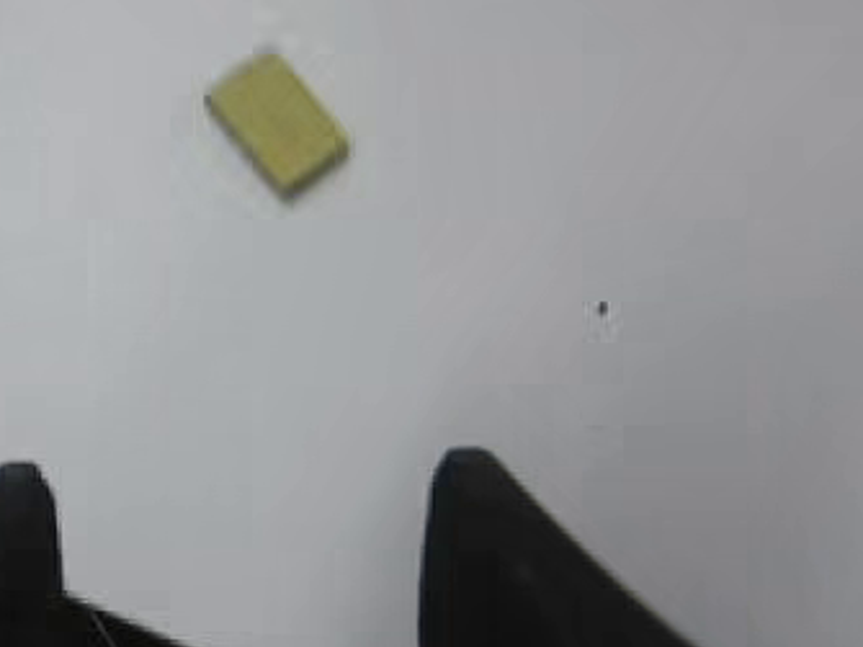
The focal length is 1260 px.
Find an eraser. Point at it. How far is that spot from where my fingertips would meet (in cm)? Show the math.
Where the fingertips would meet: at (245, 560), depth: about 12.1 cm
Eraser: at (279, 127), depth: about 30.0 cm
Forward = object depth - fingertip depth = 30.0 - 12.1 = 17.9 cm
Right of the fingertips: about 0.6 cm
Down from the fingertips: about -6.5 cm
Distance = sqrt(forward^2 + right^2 + down^2) = sqrt(17.9^2 + 0.6^2 + (-6.5)^2) = 19.1 cm
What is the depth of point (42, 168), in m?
0.311
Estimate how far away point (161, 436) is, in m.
0.306
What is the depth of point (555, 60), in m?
0.312
